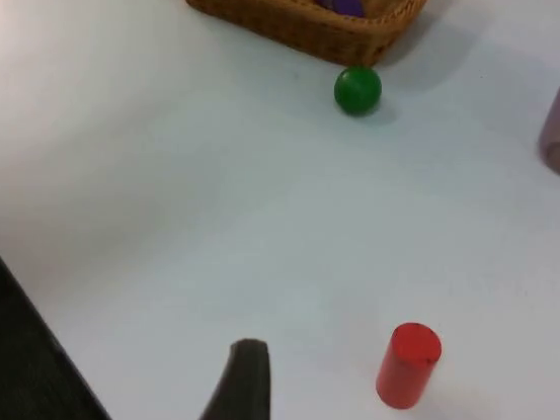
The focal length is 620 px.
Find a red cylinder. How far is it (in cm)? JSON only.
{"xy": [412, 355], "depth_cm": 36.0}
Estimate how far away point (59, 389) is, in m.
1.274
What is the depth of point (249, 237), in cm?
49.6
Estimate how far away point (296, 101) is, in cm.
60.8
